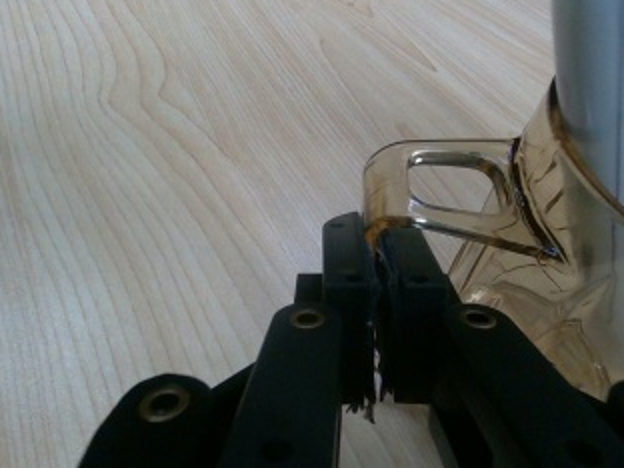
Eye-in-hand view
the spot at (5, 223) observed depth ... 6.9 in
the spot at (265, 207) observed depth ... 7.5 in
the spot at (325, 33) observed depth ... 11.2 in
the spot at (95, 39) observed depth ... 10.2 in
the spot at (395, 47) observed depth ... 11.1 in
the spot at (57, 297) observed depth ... 6.2 in
